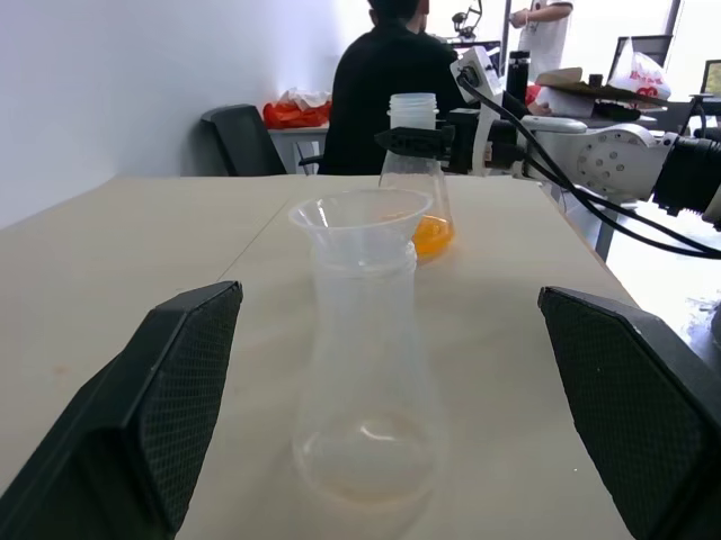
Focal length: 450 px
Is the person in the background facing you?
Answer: No, their back is turned
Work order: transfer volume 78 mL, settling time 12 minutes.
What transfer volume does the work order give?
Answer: 78 mL
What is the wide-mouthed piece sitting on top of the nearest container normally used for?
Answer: Guiding poured contents into a narrow opening
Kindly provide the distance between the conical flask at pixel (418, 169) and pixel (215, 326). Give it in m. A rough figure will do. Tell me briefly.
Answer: That's roughly 0.34 m.
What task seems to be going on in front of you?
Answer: A robot arm seems to be handling a flask of orange liquid, likely to pour it through a funnel into another flask.
